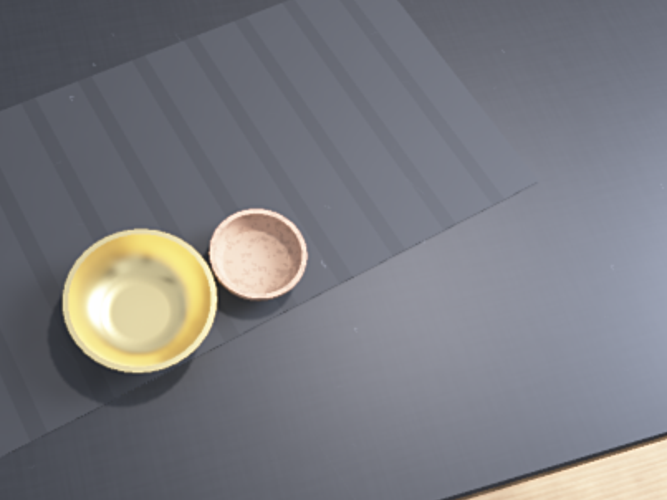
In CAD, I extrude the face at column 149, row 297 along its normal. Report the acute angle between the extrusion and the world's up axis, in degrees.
0 degrees.
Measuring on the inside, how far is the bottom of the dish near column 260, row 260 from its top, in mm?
13mm.
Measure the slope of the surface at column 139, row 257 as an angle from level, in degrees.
49 degrees.
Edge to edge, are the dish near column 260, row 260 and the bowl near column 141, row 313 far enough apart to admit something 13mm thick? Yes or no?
No.
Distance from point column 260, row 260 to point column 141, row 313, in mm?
77mm.
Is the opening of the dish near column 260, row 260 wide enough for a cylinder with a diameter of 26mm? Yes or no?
Yes.
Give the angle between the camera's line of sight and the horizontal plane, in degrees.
63 degrees.
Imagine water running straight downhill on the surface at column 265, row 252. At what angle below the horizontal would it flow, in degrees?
0 degrees.
